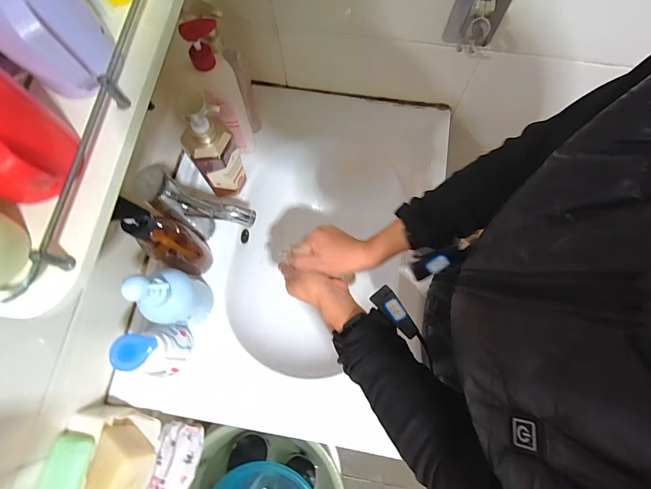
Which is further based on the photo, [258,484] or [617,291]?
[258,484]

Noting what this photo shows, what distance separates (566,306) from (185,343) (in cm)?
49.7

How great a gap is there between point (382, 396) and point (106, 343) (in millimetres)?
431

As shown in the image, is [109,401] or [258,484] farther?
[258,484]

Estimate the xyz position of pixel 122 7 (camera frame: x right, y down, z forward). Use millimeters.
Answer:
(-205, -240, 348)

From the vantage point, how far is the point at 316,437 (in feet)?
1.691

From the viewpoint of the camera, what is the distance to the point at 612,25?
45.5 cm

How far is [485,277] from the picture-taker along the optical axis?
28.3 cm

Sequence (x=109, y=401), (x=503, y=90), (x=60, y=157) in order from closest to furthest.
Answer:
(x=60, y=157), (x=109, y=401), (x=503, y=90)

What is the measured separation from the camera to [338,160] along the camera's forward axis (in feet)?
2.292

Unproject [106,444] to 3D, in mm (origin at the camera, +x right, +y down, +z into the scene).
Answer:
(-286, 261, 449)

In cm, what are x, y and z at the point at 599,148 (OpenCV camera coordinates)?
(17.6, -6.1, 22.0)

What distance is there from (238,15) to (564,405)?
2.084 ft

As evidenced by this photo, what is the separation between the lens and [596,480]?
159 millimetres

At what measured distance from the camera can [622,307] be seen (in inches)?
6.89

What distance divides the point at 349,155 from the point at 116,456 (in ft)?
1.973

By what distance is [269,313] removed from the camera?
0.699 m

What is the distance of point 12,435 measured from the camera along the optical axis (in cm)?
37.7

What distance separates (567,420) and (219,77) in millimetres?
538

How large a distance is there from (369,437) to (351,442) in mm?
27

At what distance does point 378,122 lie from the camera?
2.186 ft

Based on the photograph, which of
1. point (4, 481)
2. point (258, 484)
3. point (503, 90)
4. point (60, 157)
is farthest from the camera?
point (258, 484)
